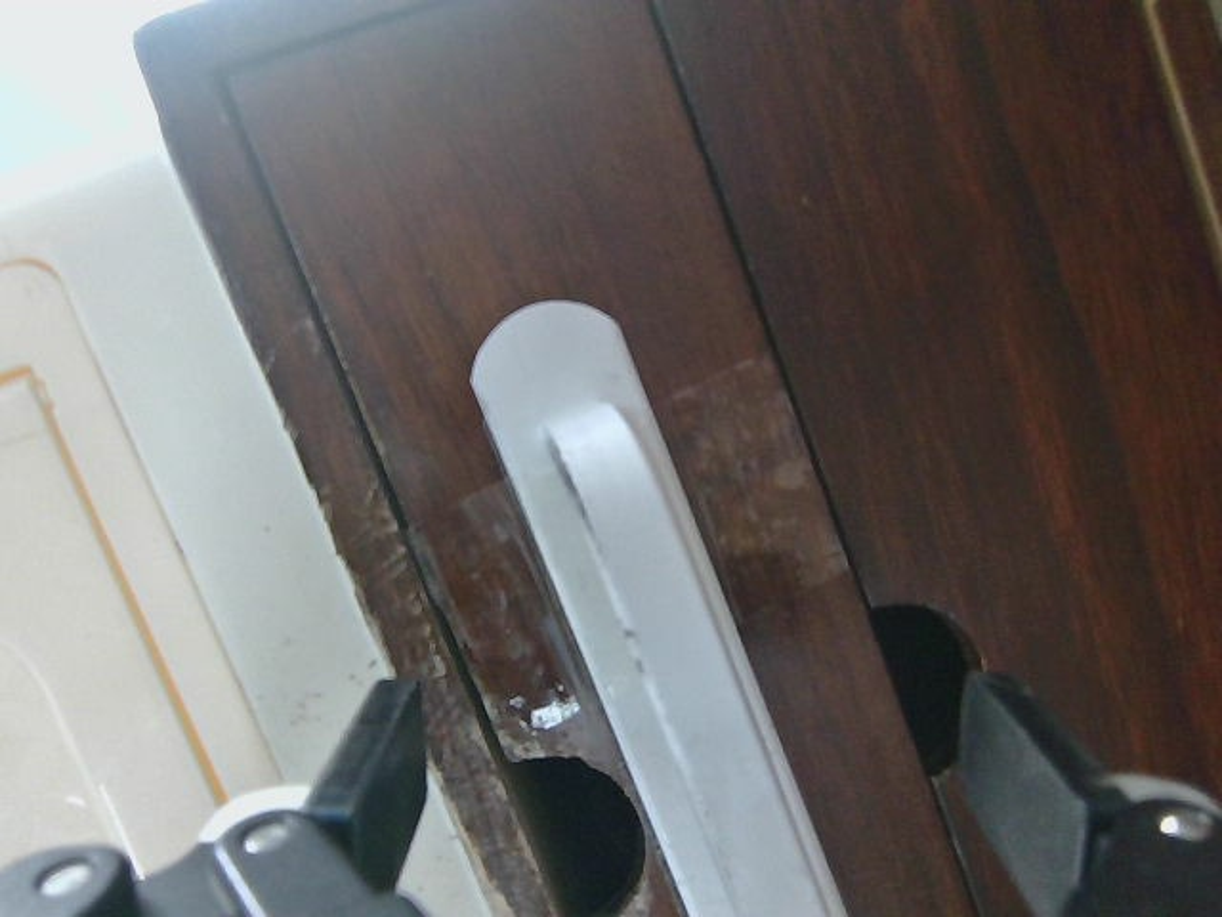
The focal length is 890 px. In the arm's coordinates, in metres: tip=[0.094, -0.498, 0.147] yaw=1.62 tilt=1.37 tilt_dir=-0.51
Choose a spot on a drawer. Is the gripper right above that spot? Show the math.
Drawer: pixel (860, 287)
Where the gripper would land: (733, 654)
Gap right in the picture ≈ -0.057 m (measured parallel to the ground, though from here the point appears right of the landing spot)
Gap up in the picture ≈ 0.006 m
Picture right, in the arm's axes = (cos(yaw), sin(yaw)) = (cos(1.62), sin(1.62)) = (-0.049, 0.999)
Picture up, in the arm's axes = (-sin(yaw), cos(yaw)) = (-0.999, -0.049)
Move = gap right × picture right + gap up × picture up = -0.057 × (-0.049, 0.999) + 0.006 × (-0.999, -0.049) = (-0.003, -0.057) m
Goal = tip + move = (0.094, -0.498) + (-0.003, -0.057) = (0.091, -0.555) m
Length of the move = √((-0.003)² + (-0.057)²) = 0.057 m
Lined up (within 0.02 m)? 0.057 ≥ 0.02, so no
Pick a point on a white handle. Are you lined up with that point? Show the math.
White handle: pixel (650, 633)
Where the gripper would land: (733, 654)
Gap right in the picture ≈ -0.005 m
Gap up in the picture ≈ 0.020 m
Picture right, in the arm's axes = (cos(yaw), sin(yaw)) = (cos(1.62), sin(1.62)) = (-0.049, 0.999)
Picture up, in the arm's axes = (-sin(yaw), cos(yaw)) = (-0.999, -0.049)
Move = gap right × picture right + gap up × picture up = -0.005 × (-0.049, 0.999) + 0.020 × (-0.999, -0.049) = (-0.020, -0.006) m
Goal = tip + move = (0.094, -0.498) + (-0.020, -0.006) = (0.074, -0.504) m
Length of the move = √((-0.020)² + (-0.006)²) = 0.021 m
Lined up (within 0.02 m)? 0.021 ≥ 0.02, so no
